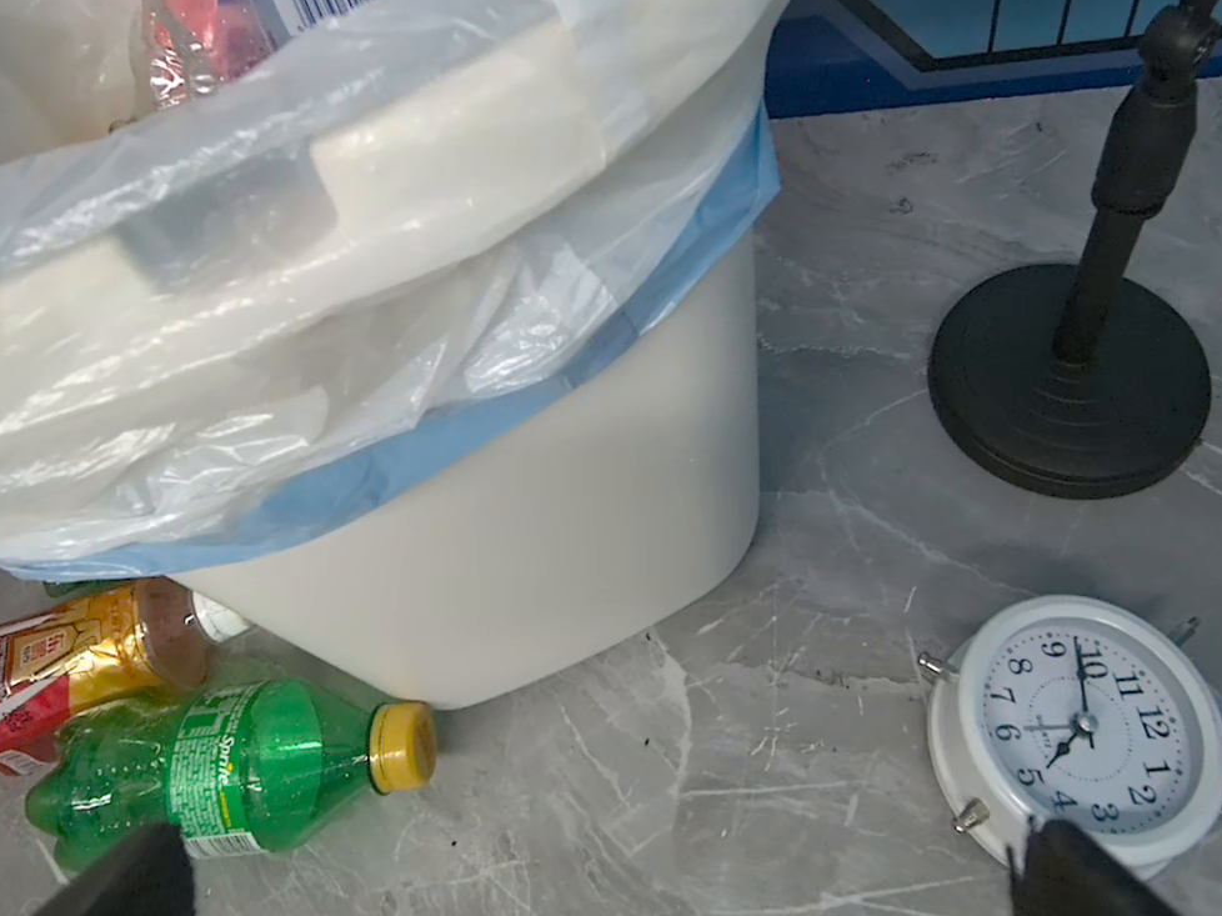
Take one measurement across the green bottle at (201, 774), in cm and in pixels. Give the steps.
True size ≈ 16.6 cm
Edge pixels: (28, 797), (435, 745)
Size in the image = √((435 − 28)² + (797 − 745)²) = 410 px
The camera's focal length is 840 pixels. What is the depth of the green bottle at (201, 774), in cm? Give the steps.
Distance = focal length × true size / size in the image = 840 × 16.6 / 410 = 34.0 cm
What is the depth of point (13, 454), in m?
0.14
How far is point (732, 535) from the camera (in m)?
0.34
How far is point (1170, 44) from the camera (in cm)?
25.1
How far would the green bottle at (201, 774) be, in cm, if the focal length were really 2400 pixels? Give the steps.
Distance = focal length × true size / size in the image = 2400 × 16.6 / 410 = 97.2 cm
